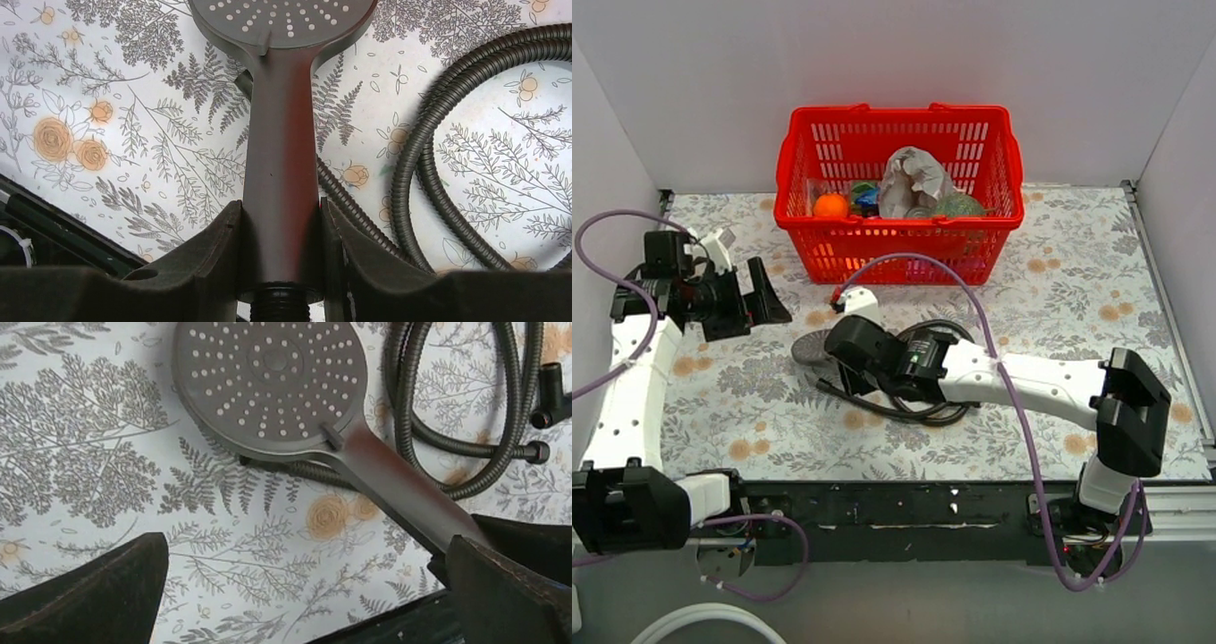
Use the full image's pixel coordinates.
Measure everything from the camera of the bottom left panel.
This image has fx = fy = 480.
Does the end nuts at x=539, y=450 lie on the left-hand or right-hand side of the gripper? right
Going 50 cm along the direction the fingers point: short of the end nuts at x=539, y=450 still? nope
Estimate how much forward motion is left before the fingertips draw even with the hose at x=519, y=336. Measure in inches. 12.8 in
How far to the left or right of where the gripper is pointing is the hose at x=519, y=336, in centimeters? right 19.9 cm
